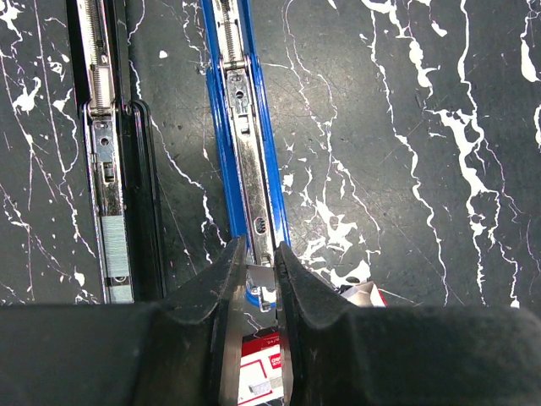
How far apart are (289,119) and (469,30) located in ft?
0.408

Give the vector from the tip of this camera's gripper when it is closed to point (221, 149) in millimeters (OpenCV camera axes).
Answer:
(-23, -51, 41)

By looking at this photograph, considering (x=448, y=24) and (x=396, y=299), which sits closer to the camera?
(x=448, y=24)

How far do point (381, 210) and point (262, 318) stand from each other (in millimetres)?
108

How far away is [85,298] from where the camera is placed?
8.35 inches

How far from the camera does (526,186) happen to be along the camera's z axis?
0.225 metres

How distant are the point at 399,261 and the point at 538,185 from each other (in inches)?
4.31

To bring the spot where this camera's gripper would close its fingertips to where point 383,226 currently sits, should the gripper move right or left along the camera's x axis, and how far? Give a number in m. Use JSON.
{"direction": "right", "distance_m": 0.081}

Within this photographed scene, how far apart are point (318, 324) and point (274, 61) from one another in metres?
0.184

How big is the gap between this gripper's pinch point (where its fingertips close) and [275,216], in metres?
0.042

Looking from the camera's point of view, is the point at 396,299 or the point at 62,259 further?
the point at 396,299

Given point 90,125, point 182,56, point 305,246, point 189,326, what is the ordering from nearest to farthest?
point 189,326 → point 90,125 → point 182,56 → point 305,246

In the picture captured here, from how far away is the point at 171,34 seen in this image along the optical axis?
18.8 centimetres

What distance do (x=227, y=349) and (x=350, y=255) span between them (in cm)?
16.2

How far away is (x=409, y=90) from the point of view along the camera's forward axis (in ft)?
0.675

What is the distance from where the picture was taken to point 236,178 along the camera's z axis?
189mm

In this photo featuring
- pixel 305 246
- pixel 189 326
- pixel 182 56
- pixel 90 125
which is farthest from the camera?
pixel 305 246

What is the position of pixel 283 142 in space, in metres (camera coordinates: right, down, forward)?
(0.012, -0.039, 0.205)

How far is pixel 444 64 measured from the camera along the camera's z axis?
20.5 cm

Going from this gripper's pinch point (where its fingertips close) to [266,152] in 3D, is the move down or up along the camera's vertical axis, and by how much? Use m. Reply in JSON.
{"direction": "up", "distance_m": 0.048}

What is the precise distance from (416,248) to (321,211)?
72 millimetres

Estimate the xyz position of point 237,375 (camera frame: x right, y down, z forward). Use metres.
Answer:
(-0.008, 0.052, 0.101)

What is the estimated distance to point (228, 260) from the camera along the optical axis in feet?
0.365

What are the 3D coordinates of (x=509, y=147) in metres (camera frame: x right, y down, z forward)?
(0.163, -0.038, 0.218)

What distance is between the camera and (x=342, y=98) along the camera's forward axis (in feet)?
0.667

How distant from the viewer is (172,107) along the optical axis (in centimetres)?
19.6

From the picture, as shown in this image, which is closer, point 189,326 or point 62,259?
point 189,326
